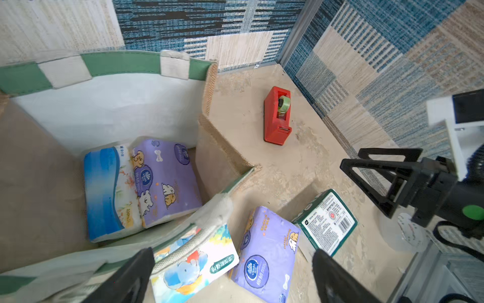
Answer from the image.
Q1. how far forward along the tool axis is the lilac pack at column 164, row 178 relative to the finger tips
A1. About 0.170 m.

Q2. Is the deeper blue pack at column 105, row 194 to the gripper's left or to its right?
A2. Left.

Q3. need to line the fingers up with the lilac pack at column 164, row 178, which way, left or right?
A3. Left.

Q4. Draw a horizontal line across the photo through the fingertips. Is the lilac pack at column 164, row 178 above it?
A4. Yes.

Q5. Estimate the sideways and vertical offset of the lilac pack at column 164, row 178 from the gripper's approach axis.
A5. 0.116 m left / 0.084 m down.

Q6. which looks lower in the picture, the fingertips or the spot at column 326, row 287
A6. The spot at column 326, row 287.

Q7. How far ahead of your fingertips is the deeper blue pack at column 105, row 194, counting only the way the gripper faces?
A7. About 0.143 m.

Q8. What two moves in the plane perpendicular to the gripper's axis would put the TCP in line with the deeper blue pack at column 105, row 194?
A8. 0.201 m left / 0.093 m down.

